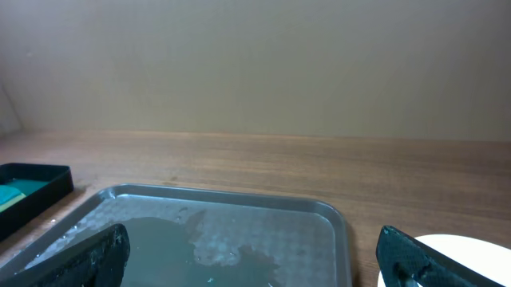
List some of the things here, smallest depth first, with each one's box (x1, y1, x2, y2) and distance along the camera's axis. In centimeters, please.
- white plate: [378, 234, 511, 287]; 25.9 cm
- gray metal tray: [0, 184, 351, 287]; 34.9 cm
- black box: [0, 163, 73, 241]; 42.9 cm

